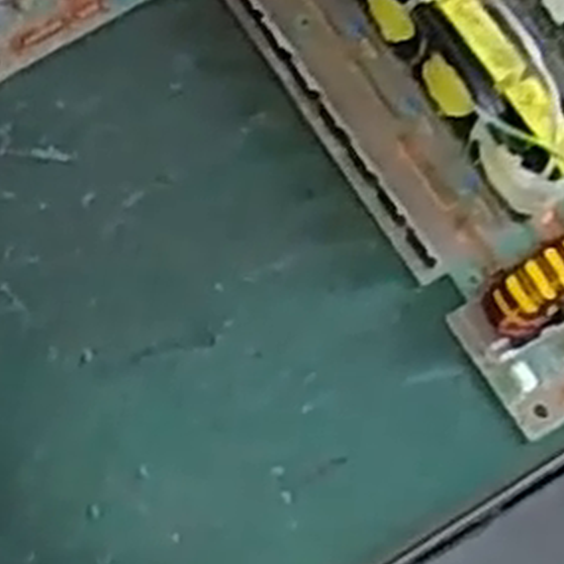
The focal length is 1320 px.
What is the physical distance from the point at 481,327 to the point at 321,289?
0.072 m

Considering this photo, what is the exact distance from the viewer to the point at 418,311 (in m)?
0.587

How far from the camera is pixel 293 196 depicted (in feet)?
1.985

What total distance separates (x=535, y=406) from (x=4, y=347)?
0.228 m

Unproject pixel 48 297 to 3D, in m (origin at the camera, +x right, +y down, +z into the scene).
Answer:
(-0.101, 0.007, 0.570)

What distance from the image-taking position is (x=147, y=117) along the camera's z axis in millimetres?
614

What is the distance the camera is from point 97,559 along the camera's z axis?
53.2 cm

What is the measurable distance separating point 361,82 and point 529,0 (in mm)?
92

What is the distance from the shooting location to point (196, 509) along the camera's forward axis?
54.4 cm

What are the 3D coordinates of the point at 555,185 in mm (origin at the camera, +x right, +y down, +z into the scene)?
(116, -41, 572)

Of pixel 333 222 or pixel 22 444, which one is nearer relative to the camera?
pixel 22 444

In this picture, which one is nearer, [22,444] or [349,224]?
[22,444]

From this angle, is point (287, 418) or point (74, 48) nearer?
point (287, 418)

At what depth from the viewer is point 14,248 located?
22.77 inches

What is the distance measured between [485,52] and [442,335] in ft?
0.408

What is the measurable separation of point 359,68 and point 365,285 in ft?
0.340

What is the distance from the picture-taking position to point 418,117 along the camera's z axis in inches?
24.36

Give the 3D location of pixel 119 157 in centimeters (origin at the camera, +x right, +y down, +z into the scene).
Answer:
(-7.4, -5.7, 60.3)

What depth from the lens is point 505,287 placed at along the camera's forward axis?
545 millimetres

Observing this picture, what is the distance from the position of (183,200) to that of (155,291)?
0.046 m

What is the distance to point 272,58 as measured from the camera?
61.0 cm
